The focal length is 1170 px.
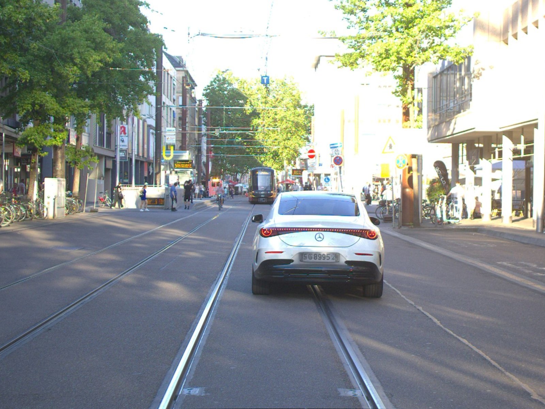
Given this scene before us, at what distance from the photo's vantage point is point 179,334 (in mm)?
11955

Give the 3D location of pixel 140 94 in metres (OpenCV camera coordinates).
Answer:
(-6.30, -5.18, 55.66)

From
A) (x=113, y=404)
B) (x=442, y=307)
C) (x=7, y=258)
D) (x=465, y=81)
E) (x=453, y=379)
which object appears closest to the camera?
(x=113, y=404)

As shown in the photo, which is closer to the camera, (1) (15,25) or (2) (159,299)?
(2) (159,299)

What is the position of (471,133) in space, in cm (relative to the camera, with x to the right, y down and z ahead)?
(883, -311, 5166)

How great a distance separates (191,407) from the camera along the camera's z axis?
26.5 feet

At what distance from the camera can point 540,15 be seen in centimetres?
4238

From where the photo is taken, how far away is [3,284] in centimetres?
1761

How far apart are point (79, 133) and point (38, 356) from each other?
1440 inches

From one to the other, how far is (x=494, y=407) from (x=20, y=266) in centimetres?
1432

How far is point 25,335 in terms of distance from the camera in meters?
11.9

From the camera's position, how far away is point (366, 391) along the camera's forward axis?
8787 mm

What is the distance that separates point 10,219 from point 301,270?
74.2 feet

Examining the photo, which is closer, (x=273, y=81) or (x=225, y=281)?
(x=225, y=281)

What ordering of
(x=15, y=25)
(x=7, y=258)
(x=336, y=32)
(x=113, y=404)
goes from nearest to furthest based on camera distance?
(x=113, y=404)
(x=7, y=258)
(x=15, y=25)
(x=336, y=32)

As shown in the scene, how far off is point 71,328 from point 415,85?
113 feet

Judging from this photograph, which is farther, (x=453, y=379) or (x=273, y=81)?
(x=273, y=81)

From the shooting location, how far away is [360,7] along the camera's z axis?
45.4 meters

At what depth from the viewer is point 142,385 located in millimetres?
8952

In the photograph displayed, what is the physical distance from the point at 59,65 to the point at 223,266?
2454cm

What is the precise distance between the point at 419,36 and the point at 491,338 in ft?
113

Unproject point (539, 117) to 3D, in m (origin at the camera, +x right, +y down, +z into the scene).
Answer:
(9.67, -3.14, 42.23)

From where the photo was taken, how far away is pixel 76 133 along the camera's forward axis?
151ft
